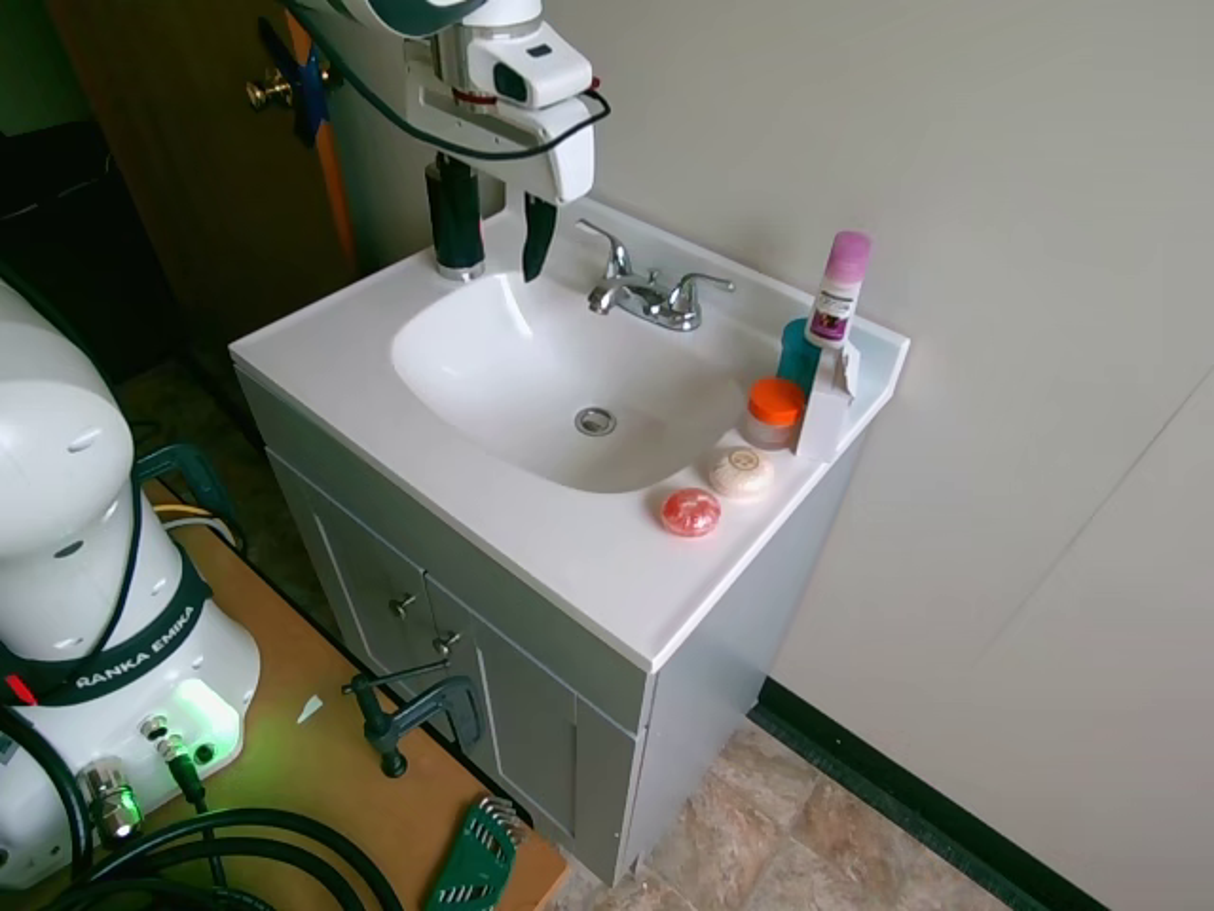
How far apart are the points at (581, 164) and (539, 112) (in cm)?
5.2
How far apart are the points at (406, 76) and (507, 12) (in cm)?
14.5
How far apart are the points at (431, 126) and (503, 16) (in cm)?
14.4
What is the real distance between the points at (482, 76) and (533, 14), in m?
0.060
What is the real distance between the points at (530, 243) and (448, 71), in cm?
15.0
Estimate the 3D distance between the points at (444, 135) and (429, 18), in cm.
17.5
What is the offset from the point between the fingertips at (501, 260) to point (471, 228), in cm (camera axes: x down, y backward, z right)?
-3.2, -0.4, -3.0
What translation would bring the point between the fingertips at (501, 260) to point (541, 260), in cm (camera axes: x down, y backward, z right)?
0.9, 3.3, 4.1
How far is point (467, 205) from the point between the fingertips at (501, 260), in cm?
5.9
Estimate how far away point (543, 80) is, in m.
0.536
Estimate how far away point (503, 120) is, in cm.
59.6
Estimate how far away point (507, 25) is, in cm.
54.2
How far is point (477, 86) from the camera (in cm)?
56.4
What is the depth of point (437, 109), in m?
0.638
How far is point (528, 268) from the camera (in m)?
0.681
